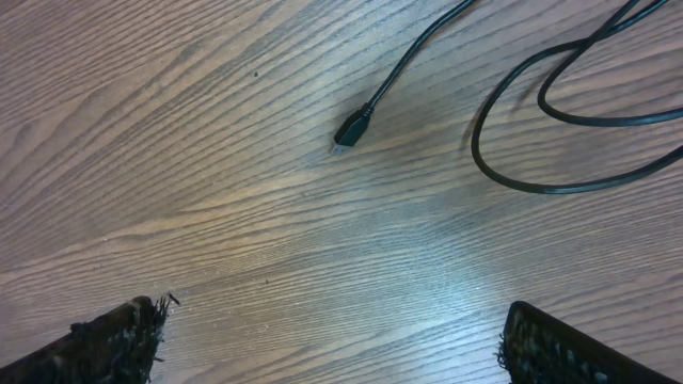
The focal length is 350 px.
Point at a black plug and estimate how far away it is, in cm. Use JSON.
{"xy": [354, 127], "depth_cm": 25.8}
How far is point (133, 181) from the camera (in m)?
0.310
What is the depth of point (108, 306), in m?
0.359
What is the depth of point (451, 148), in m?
0.258
